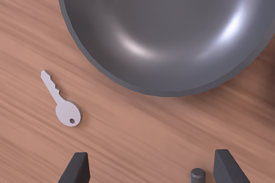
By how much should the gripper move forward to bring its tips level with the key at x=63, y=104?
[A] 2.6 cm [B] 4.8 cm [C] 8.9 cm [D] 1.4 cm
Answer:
[B] 4.8 cm
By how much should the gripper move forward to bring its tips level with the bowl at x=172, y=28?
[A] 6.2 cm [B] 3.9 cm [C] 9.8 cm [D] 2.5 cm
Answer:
[D] 2.5 cm
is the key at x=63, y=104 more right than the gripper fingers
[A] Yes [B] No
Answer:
[B] No
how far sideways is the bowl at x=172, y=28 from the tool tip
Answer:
Right: 1.1 cm
